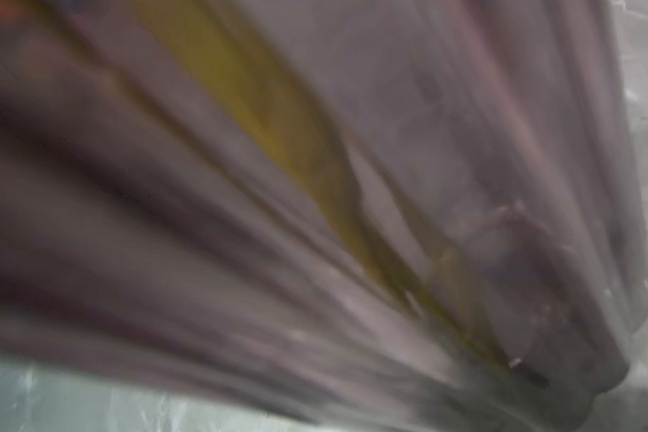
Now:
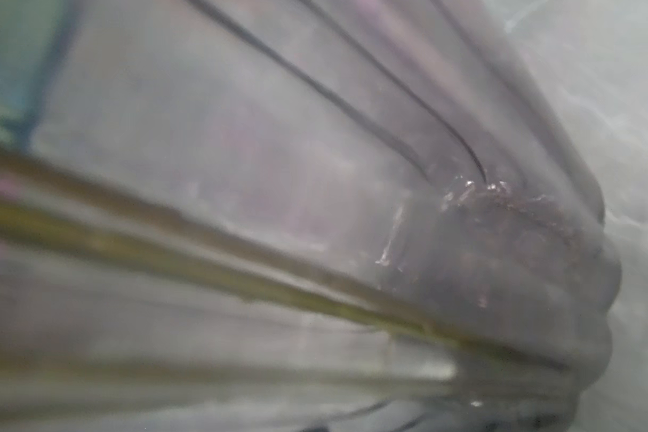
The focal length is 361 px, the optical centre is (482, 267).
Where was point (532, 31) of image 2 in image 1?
out of view
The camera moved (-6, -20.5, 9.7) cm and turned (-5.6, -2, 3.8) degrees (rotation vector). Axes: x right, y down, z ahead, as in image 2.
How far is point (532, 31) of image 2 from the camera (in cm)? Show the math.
Match in image 1: out of view, so can't triangulate
Estimated depth ≈ 13.8 cm
